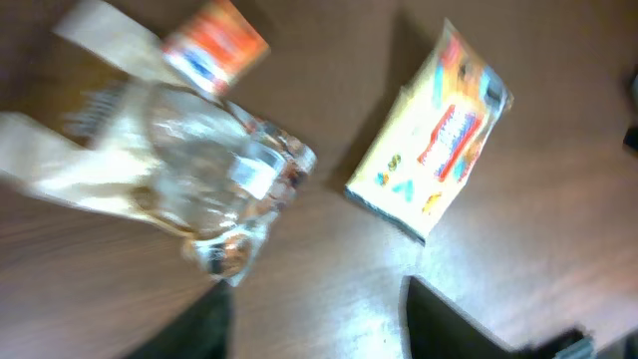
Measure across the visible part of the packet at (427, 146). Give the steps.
Physical size ~ 20.0 cm
Edges: (386, 215), (480, 59)
Size in pixels = sqrt((480 - 386)**2 + (215 - 59)**2) = 182 px
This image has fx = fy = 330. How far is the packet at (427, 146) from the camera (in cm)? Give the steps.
Distance = focal length * physical size / size in pixels = 330 * 20.0 / 182 = 36.3 cm
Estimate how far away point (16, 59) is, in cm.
25.3
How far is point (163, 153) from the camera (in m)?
0.272
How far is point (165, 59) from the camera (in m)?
0.271
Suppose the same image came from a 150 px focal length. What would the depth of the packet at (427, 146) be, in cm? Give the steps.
Distance = focal length * physical size / size in pixels = 150 * 20.0 / 182 = 16.5 cm
